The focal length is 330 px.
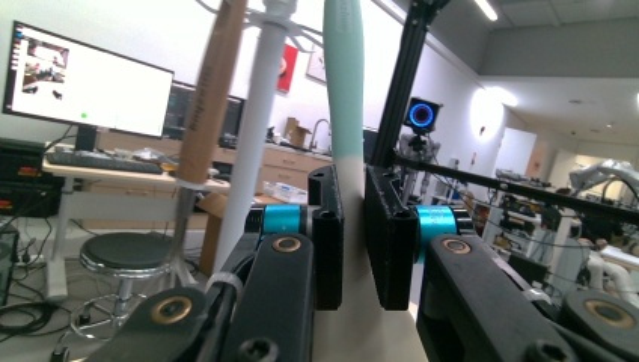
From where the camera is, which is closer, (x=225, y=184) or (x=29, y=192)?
(x=225, y=184)

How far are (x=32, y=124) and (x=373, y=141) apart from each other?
3017mm

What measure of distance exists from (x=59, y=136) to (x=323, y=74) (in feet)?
8.34

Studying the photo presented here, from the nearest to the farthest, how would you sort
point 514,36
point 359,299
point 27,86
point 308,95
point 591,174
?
point 359,299 < point 27,86 < point 591,174 < point 308,95 < point 514,36

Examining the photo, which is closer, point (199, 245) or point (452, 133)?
point (199, 245)

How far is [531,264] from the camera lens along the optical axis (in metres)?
2.77

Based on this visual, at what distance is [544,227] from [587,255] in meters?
0.43

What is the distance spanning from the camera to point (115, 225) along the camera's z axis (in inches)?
83.89

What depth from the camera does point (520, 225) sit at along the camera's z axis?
485.1 centimetres

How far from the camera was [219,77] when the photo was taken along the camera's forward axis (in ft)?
0.61

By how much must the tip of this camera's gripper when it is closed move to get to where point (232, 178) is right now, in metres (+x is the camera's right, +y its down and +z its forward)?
(-0.073, -0.009, 0.125)

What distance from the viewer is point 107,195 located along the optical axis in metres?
1.79

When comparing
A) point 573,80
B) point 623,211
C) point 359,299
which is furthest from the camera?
point 573,80

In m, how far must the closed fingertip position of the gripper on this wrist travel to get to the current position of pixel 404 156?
1.45

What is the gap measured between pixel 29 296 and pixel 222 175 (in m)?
1.00

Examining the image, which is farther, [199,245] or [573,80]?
[573,80]

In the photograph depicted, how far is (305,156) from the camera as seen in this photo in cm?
335.8

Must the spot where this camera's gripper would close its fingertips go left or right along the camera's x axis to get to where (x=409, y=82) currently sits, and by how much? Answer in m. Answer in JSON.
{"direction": "right", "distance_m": 0.406}

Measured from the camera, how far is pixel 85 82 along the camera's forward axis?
4.738ft

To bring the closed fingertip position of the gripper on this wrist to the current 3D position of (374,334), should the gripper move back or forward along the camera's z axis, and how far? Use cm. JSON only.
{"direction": "back", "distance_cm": 2.9}

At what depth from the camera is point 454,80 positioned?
5.59 meters

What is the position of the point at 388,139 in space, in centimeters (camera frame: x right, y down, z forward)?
(32.4, -19.4, 155.5)

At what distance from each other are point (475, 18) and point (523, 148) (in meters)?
2.39

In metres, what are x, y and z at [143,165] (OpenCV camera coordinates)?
(-0.888, -0.077, 1.646)

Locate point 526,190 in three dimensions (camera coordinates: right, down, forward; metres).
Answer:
(0.723, 0.036, 1.137)

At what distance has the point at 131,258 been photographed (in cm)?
115.7

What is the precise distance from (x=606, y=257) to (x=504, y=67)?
3.95 metres
